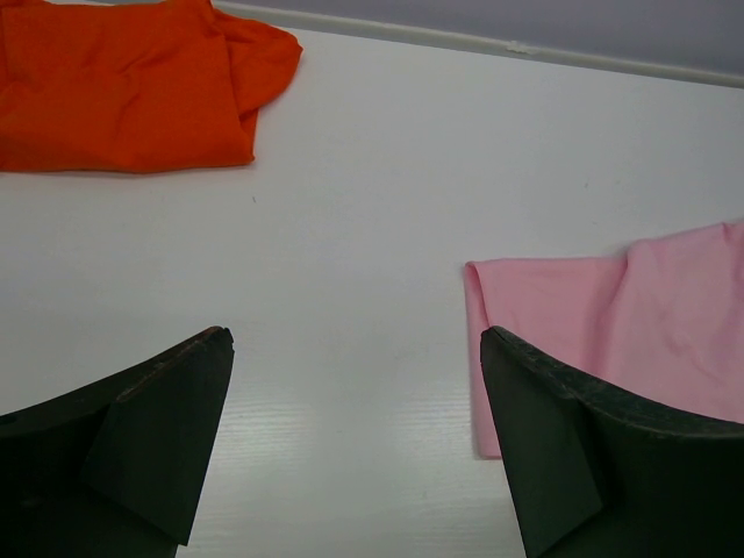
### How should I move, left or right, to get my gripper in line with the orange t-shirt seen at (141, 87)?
left

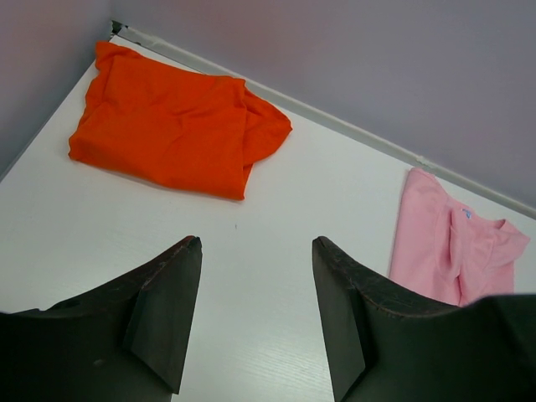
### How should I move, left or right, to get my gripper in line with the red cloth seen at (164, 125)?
left

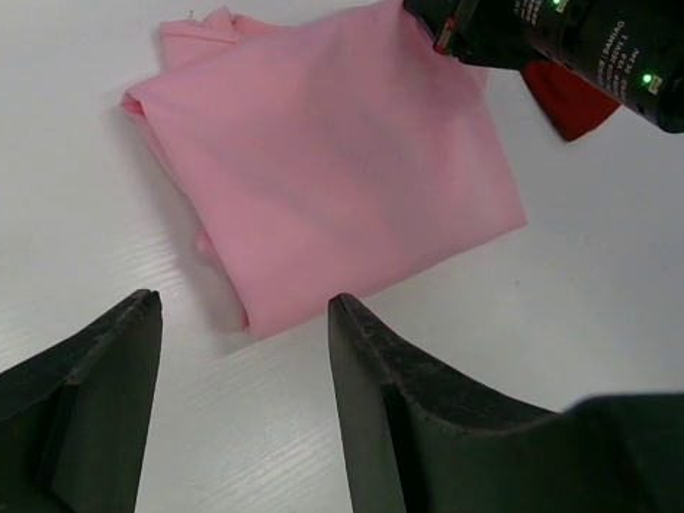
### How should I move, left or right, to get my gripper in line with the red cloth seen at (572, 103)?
right

